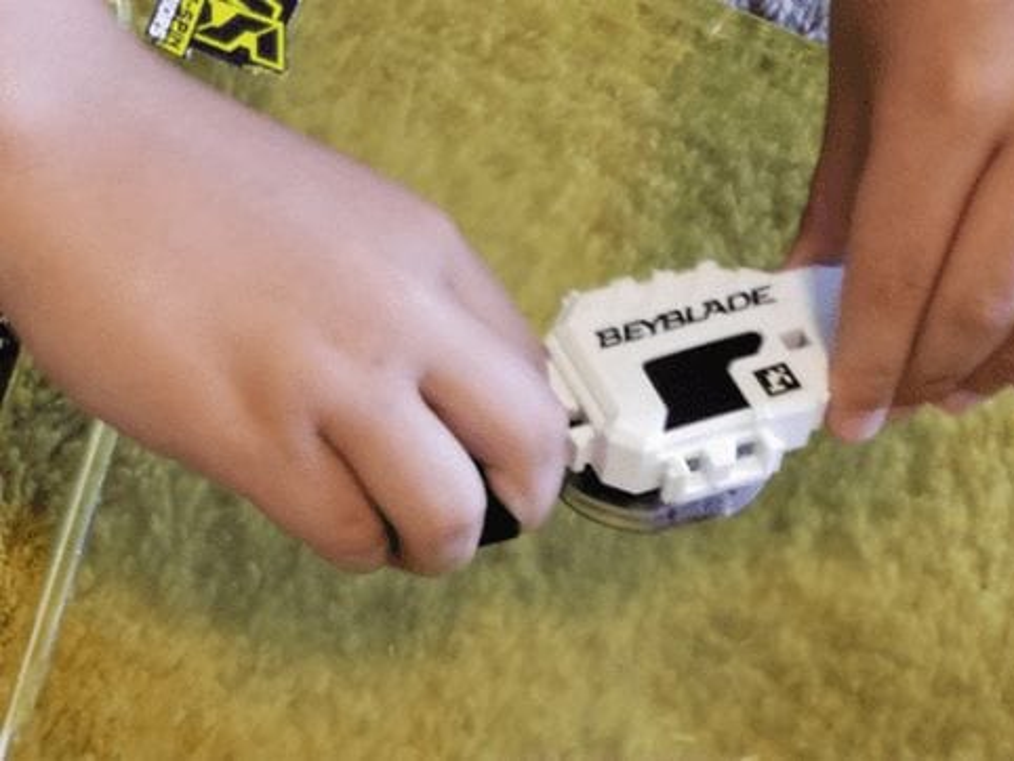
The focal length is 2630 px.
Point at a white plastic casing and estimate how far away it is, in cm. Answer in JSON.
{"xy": [670, 347], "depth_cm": 61.1}
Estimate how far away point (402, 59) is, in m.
0.76
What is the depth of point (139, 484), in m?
0.69
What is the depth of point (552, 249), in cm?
73.5
